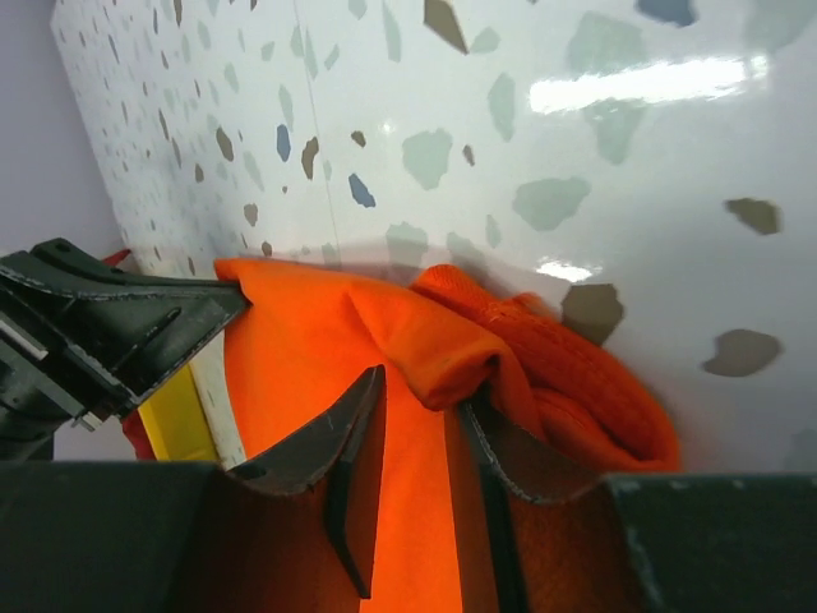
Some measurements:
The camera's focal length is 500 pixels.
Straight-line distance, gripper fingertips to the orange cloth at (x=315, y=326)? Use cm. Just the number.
6.2
